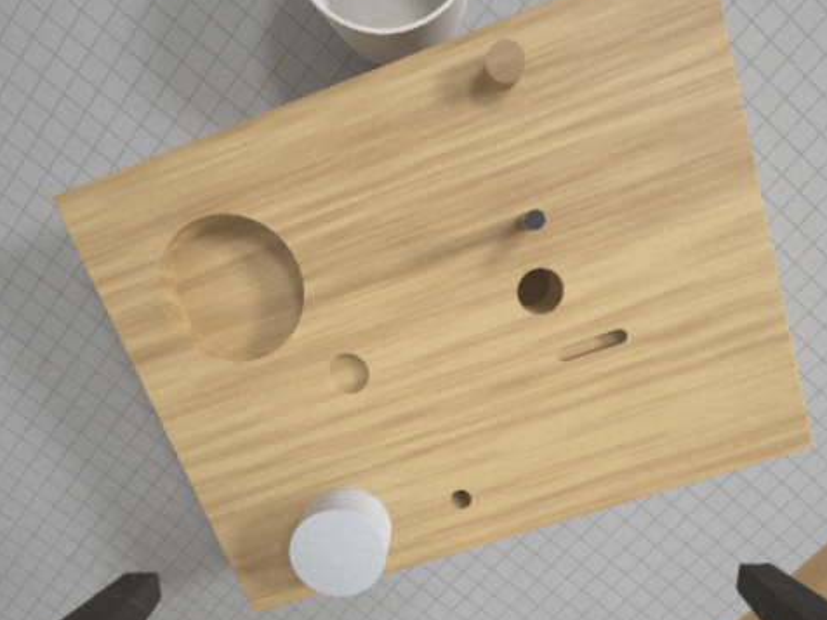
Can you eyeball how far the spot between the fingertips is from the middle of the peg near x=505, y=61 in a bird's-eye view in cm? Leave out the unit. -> 10.3
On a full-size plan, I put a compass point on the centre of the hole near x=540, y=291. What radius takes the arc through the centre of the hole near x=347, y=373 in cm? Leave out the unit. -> 7.2
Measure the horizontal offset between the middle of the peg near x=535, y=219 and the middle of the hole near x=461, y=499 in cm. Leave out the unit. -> 10.0
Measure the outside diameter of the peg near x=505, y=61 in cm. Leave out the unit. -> 1.1
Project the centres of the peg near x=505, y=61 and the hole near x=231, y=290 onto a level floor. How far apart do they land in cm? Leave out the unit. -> 11.2
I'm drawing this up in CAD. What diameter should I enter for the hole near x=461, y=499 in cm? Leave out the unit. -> 0.8
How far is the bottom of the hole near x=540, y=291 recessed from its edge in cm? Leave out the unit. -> 2.6
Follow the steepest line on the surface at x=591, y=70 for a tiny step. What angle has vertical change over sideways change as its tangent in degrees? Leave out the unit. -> 0
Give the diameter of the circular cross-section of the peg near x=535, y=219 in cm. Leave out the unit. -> 0.6
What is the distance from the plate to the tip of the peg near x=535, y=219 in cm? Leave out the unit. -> 2.3
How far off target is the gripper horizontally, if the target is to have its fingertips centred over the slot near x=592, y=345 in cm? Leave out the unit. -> 5.0
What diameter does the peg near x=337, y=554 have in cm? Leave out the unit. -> 3.3
